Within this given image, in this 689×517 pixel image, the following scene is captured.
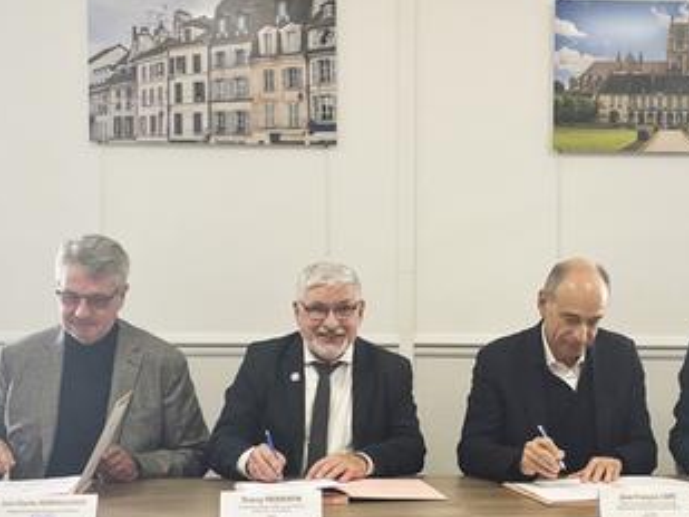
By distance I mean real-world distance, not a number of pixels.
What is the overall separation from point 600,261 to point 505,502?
70.2 inches

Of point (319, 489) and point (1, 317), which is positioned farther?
point (1, 317)

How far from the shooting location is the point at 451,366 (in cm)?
437

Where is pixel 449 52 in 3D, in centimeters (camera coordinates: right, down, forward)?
(40, -77, 443)

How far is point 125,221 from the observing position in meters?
4.41

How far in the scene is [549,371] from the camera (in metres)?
3.54

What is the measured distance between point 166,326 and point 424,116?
4.07 feet

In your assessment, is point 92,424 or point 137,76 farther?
point 137,76

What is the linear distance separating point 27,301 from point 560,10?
225 centimetres

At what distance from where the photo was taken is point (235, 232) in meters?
4.41

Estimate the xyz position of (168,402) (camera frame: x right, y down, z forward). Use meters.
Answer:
(-0.53, 0.44, 3.57)

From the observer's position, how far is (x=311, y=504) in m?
2.58

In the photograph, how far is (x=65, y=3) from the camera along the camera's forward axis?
14.5 ft

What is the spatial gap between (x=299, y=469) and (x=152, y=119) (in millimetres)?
1545

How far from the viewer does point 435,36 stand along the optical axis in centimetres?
443

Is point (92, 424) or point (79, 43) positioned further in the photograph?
point (79, 43)

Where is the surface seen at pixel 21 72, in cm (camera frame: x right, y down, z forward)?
(-117, -67, 443)

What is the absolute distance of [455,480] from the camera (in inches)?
127

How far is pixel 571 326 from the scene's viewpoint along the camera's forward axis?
3.40 metres

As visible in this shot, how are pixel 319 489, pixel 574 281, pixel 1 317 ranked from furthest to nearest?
pixel 1 317
pixel 574 281
pixel 319 489

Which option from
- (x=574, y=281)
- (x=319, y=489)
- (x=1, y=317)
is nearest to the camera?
(x=319, y=489)

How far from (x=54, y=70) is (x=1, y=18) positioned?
10.4 inches

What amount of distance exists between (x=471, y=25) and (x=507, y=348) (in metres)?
1.42
